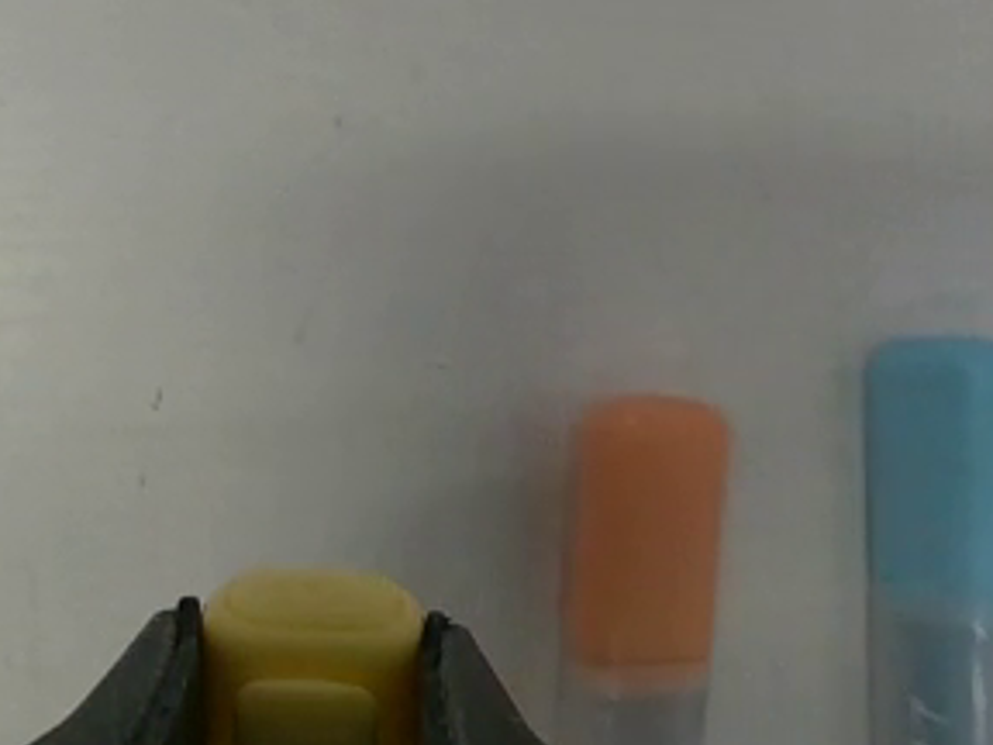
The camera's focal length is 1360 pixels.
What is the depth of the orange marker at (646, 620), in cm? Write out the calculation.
Physical size ≈ 2.3 cm
Edges: (567, 615), (712, 626)
Size in the image = √((712 - 567)² + (626 - 615)²) = 145 px
Depth = focal length × physical size / size in the image = 1360 × 2.3 / 145 = 21.6 cm
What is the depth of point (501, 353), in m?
0.215
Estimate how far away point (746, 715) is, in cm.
23.3
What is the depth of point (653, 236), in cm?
21.7
